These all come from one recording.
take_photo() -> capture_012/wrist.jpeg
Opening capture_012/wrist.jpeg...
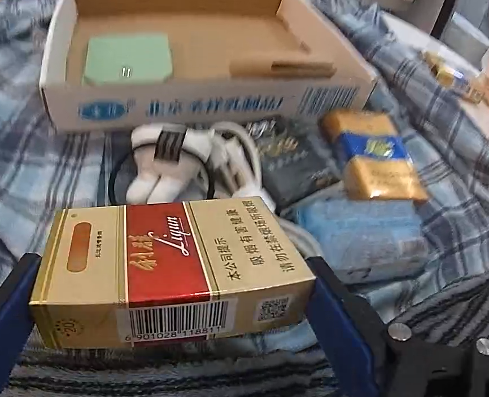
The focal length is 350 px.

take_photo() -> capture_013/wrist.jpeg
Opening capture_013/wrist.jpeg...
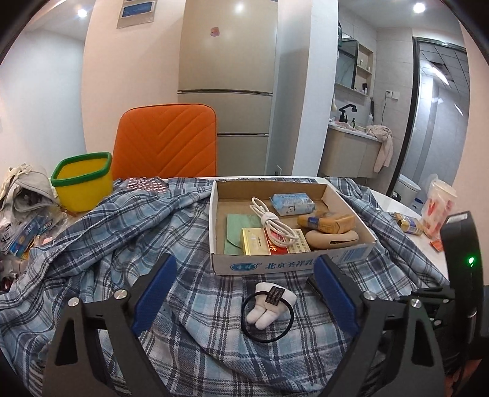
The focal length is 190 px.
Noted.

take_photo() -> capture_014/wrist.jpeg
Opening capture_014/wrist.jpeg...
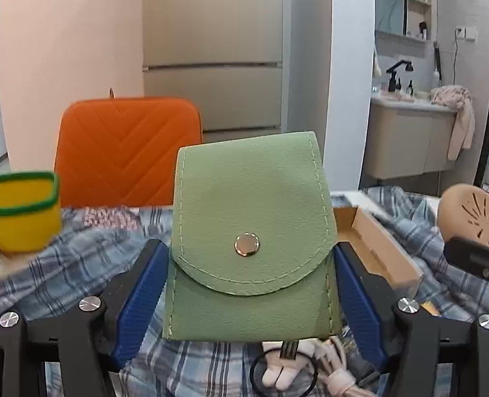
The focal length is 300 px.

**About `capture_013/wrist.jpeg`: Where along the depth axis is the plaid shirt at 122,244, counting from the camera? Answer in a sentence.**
I'd say 21 centimeters.

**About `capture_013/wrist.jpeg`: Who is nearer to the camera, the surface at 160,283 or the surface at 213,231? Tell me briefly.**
Going with the surface at 160,283.

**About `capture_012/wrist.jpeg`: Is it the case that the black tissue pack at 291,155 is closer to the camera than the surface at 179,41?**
Yes

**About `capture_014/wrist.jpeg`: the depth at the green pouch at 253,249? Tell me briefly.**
11 centimeters from the camera.

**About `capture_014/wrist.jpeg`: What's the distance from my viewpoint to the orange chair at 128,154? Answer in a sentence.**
The depth is 57 centimeters.

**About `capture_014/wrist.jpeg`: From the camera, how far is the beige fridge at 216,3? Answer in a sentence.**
The beige fridge at 216,3 sits about 88 centimeters away.

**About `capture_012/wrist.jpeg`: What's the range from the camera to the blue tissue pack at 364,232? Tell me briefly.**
18 centimeters, roughly.

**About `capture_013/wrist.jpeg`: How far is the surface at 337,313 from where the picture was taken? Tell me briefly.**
Around 7 centimeters.

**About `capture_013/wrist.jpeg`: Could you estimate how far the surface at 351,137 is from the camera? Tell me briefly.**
124 centimeters or so.

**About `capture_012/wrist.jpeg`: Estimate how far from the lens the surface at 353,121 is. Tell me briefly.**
24 centimeters.

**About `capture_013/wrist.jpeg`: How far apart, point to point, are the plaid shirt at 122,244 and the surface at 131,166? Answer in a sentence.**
They're about 39 centimeters apart.

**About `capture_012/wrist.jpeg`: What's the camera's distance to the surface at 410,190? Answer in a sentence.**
That's 21 centimeters.

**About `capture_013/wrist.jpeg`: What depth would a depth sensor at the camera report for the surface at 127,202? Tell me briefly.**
27 centimeters, roughly.

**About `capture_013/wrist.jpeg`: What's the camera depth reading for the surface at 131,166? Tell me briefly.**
Looks like 51 centimeters.

